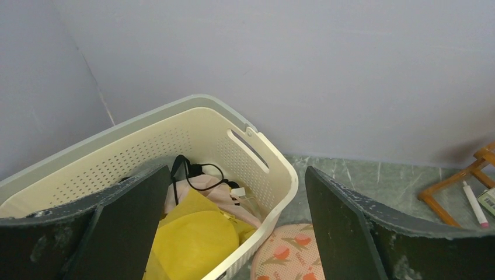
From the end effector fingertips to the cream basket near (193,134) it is 0.373 metres.
